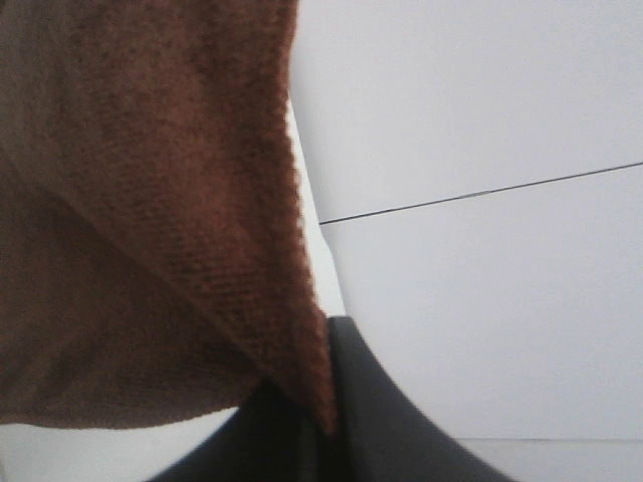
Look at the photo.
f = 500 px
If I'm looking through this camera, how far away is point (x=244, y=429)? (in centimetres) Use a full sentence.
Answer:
The distance from the camera to point (x=244, y=429) is 7.2 centimetres.
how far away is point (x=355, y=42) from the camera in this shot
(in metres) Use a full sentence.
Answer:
From where the picture was taken, point (x=355, y=42) is about 0.658 metres away.
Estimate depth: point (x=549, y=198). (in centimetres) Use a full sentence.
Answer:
From the lens, point (x=549, y=198) is about 63.8 centimetres away.
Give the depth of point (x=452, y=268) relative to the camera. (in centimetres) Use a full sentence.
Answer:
The depth of point (x=452, y=268) is 70.5 centimetres.
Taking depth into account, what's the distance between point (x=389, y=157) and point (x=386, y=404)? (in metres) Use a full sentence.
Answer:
The actual distance between point (x=389, y=157) and point (x=386, y=404) is close to 0.626 metres.
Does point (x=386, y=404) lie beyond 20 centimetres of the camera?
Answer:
no
